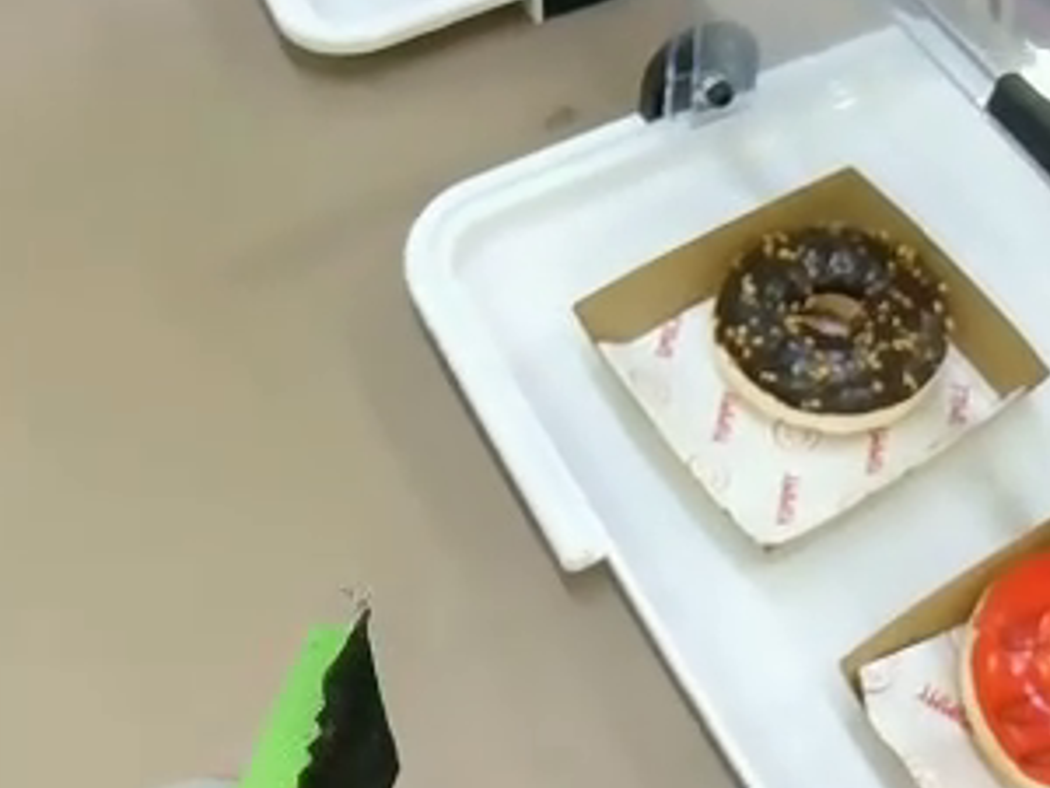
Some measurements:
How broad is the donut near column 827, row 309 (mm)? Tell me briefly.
Looks like 91 millimetres.

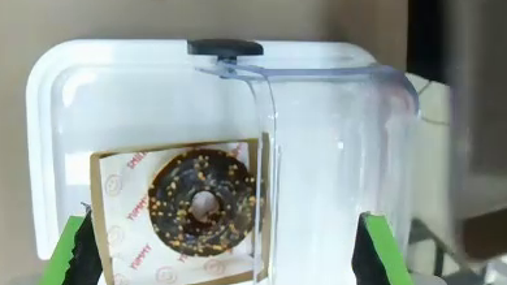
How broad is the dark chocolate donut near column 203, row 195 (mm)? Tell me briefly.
Looks like 88 millimetres.

